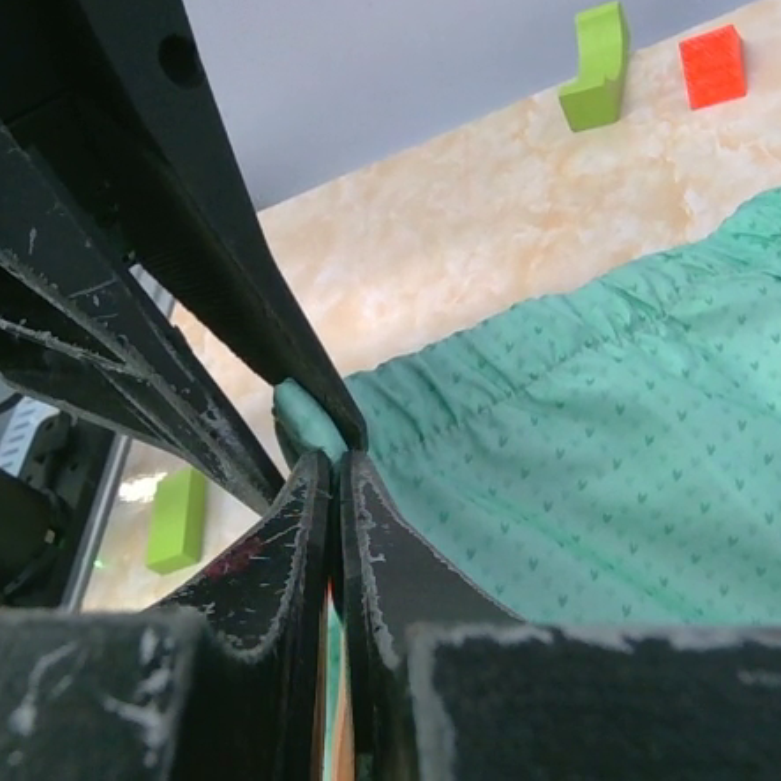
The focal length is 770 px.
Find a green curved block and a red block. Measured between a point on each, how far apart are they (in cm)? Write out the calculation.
Green curved block: at (591, 94), depth: about 40.1 cm
Red block: at (709, 50), depth: about 37.3 cm
Difference in the image plane: about 5.2 cm
Depth difference = 40.1 - 37.3 = 2.8 cm
Total distance = sqrt(difference in the image plane^2 + depth difference^2) = sqrt(5.2^2 + 2.8^2) = 5.9 cm
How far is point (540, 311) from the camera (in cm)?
21.8
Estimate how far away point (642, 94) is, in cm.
41.2
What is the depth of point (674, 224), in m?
0.348
